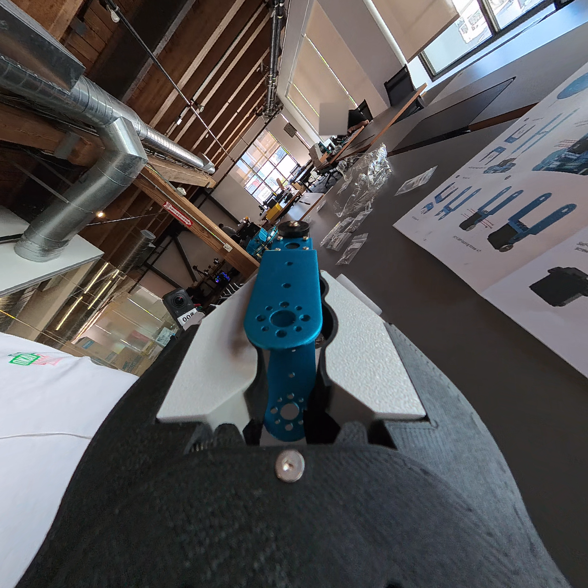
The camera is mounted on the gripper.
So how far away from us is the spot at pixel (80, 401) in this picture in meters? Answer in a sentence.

Measured from the camera, the spot at pixel (80, 401) is 0.29 metres away.

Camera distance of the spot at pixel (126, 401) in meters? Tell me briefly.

The depth of the spot at pixel (126, 401) is 0.07 metres.

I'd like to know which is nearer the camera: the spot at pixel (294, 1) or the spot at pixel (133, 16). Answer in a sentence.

Out of the spot at pixel (294, 1) and the spot at pixel (133, 16), closest to the camera is the spot at pixel (133, 16).

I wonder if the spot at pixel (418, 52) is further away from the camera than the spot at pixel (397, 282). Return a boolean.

true

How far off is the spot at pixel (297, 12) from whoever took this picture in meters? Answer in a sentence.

The estimated depth of the spot at pixel (297, 12) from the camera is 4.90 metres.

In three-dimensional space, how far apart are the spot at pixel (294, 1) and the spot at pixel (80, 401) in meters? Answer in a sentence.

In the real scene, the spot at pixel (294, 1) and the spot at pixel (80, 401) are separated by 7.24 metres, point to point.

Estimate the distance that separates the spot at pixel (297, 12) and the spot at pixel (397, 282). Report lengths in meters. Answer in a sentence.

In the real scene, the spot at pixel (297, 12) and the spot at pixel (397, 282) are separated by 7.24 metres, point to point.

